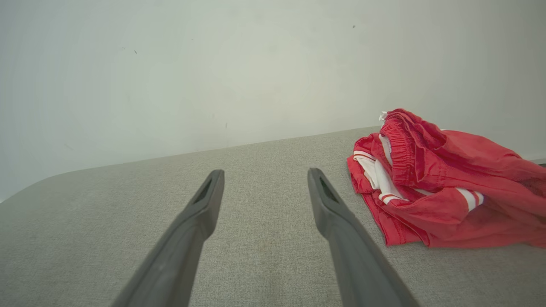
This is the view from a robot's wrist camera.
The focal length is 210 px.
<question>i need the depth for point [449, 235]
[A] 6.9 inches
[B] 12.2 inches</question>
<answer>A</answer>
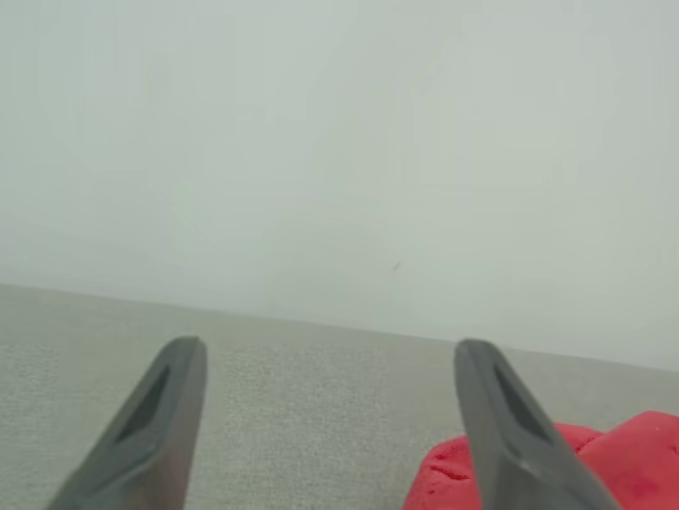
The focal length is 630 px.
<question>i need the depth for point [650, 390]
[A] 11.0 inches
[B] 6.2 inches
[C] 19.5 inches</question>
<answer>C</answer>
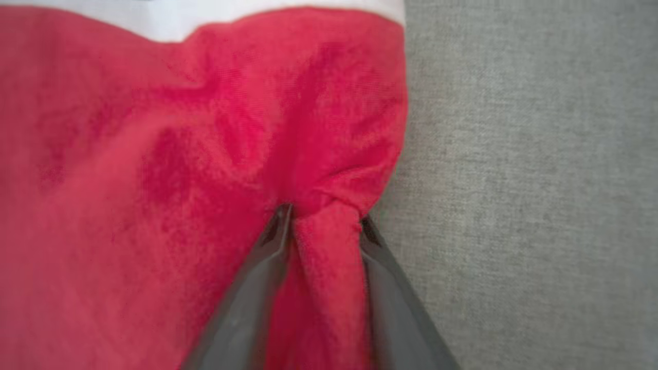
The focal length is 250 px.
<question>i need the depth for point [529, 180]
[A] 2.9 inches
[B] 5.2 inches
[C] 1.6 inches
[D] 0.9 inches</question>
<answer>A</answer>
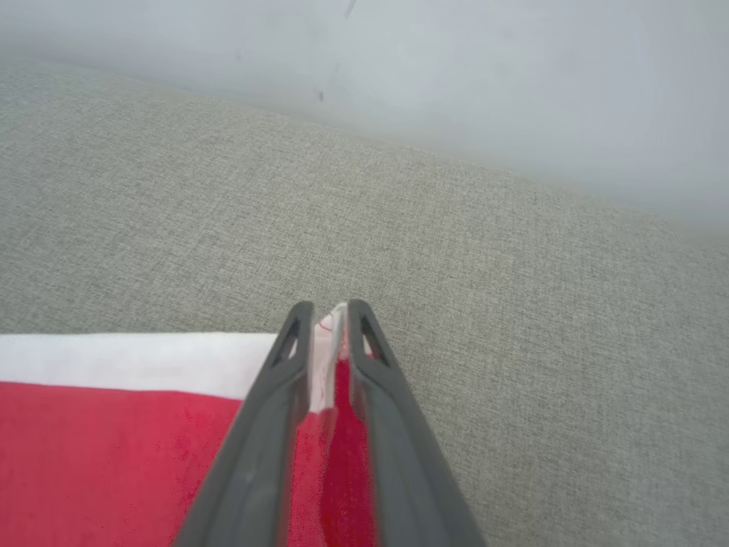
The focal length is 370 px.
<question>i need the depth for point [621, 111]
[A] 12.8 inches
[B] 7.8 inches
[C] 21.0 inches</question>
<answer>A</answer>
